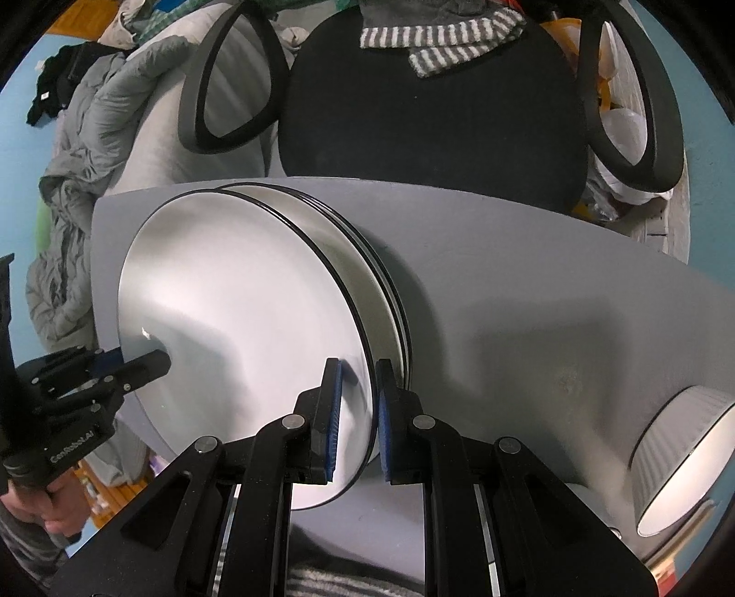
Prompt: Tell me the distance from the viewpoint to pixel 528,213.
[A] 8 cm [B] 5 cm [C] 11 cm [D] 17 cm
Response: C

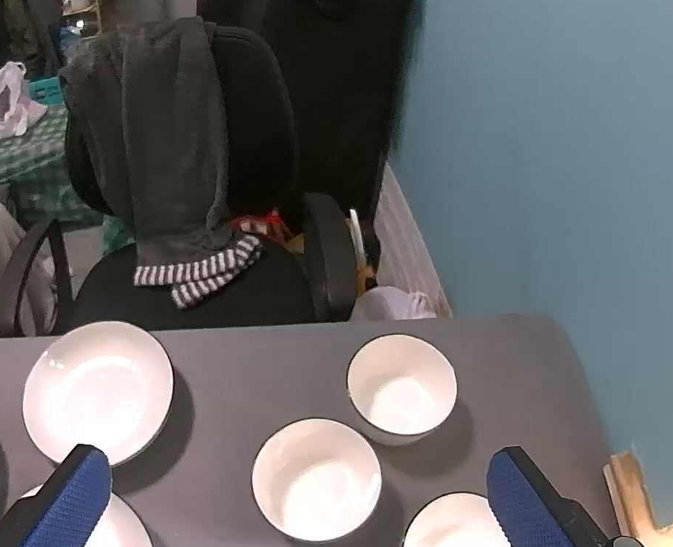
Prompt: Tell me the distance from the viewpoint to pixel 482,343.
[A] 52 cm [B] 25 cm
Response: A

